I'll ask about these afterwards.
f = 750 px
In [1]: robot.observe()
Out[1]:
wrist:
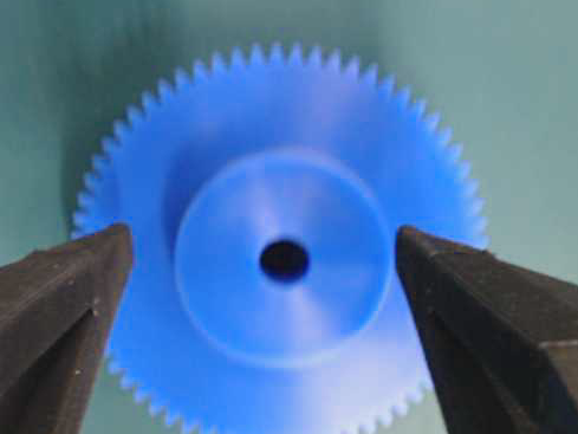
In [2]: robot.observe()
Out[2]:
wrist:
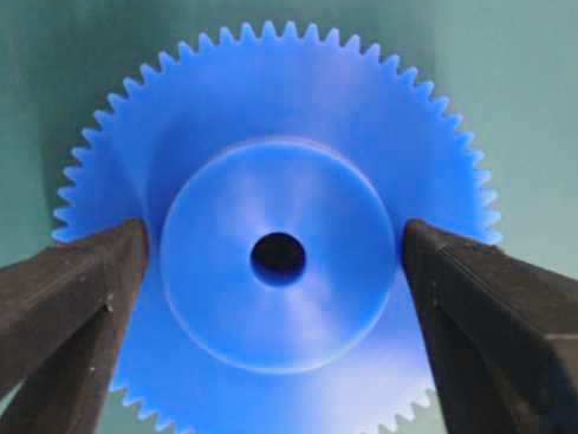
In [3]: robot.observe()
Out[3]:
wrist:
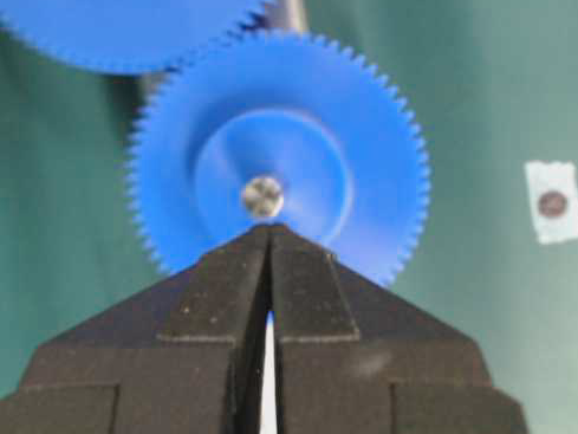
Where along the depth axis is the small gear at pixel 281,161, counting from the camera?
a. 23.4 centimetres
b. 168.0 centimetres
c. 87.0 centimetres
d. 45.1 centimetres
a
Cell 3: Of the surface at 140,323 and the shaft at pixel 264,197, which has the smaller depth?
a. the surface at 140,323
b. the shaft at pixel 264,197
a
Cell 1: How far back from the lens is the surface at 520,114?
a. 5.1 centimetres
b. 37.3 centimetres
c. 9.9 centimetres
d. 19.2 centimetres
d
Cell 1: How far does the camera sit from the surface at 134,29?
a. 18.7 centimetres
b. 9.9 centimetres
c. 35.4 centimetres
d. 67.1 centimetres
a
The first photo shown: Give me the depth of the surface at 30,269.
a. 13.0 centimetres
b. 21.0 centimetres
a
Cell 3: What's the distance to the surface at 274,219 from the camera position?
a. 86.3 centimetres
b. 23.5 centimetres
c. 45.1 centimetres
b
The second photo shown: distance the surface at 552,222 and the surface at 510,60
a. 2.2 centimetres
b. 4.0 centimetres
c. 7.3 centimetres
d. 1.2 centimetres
b
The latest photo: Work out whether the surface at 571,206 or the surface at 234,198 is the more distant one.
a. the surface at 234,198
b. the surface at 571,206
b
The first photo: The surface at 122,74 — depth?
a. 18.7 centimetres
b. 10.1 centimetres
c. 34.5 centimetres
a
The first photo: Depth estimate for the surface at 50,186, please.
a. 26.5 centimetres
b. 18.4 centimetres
b
